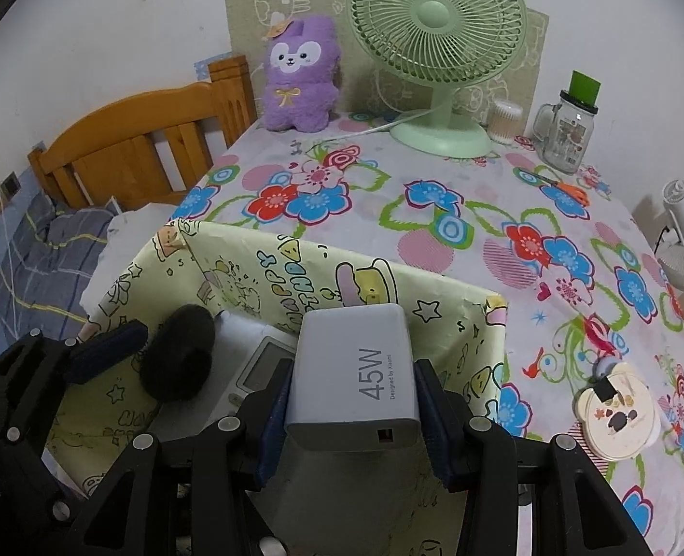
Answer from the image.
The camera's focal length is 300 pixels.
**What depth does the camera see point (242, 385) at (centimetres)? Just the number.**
16.5

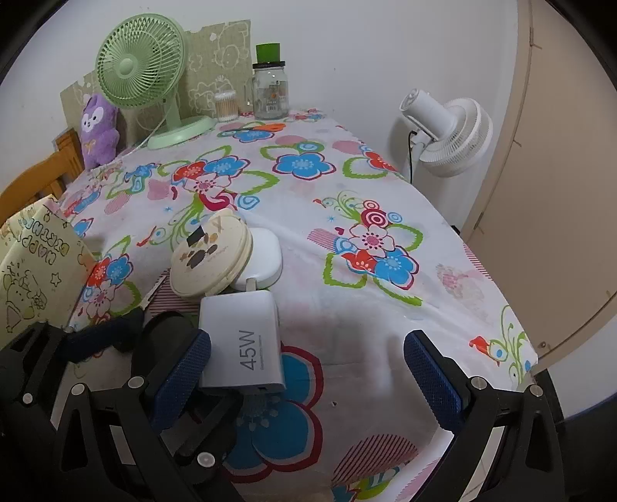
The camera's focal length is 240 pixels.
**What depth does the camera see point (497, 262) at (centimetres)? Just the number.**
92.2

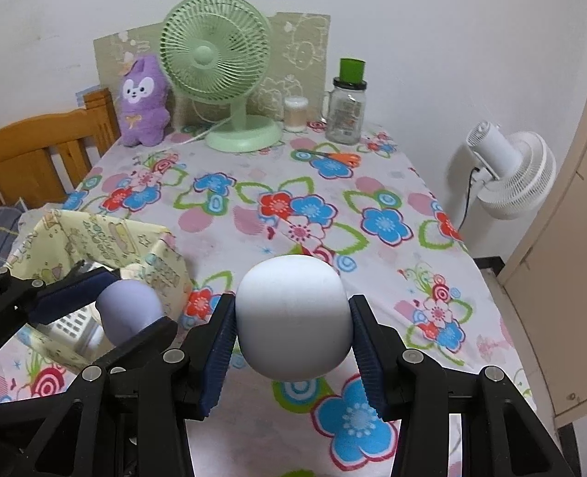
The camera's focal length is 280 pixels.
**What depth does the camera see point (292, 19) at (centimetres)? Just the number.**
50.1

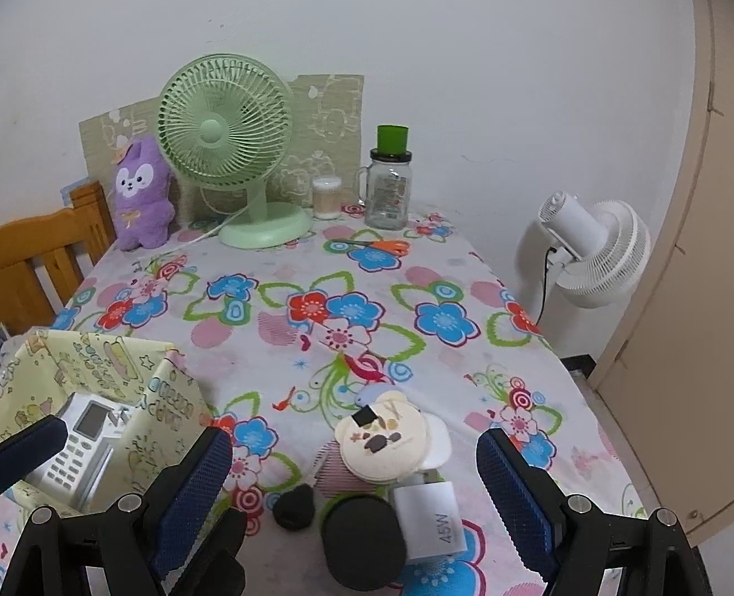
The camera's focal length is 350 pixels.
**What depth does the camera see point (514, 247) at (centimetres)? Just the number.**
86.1

